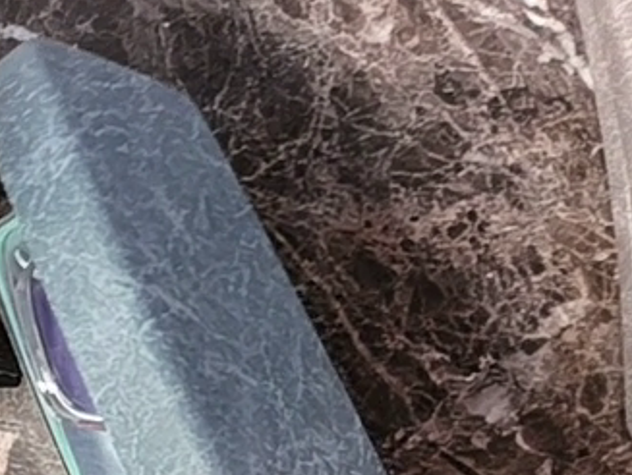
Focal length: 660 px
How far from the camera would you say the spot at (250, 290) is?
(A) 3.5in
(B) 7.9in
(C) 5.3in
C
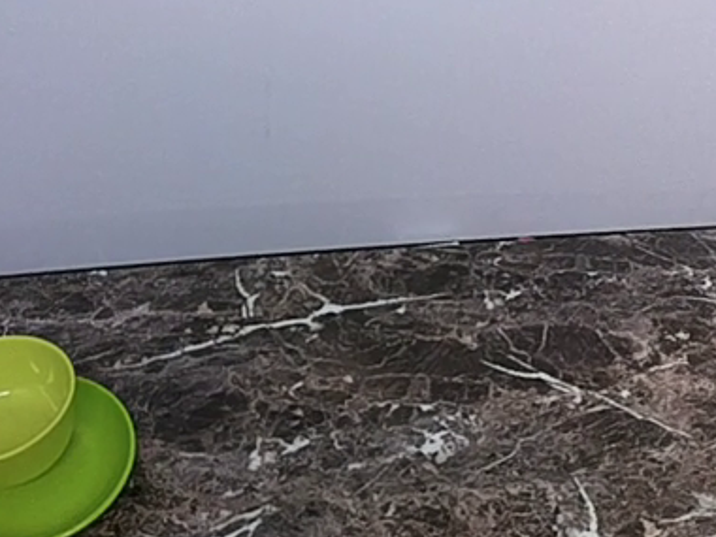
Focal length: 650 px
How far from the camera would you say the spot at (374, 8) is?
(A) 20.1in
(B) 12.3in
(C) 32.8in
A
